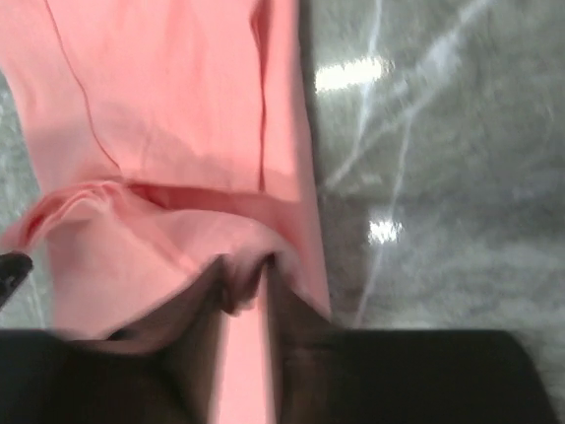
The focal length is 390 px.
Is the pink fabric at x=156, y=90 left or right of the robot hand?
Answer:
left
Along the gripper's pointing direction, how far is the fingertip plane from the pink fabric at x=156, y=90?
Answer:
about 103 mm
